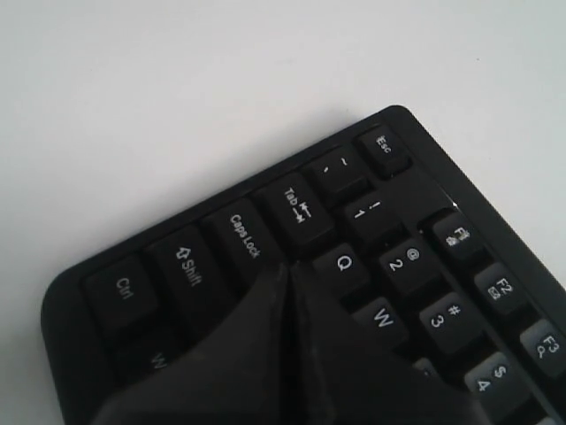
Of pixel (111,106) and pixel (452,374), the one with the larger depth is pixel (111,106).
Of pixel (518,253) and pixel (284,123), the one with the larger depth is pixel (284,123).
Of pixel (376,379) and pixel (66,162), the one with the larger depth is pixel (66,162).
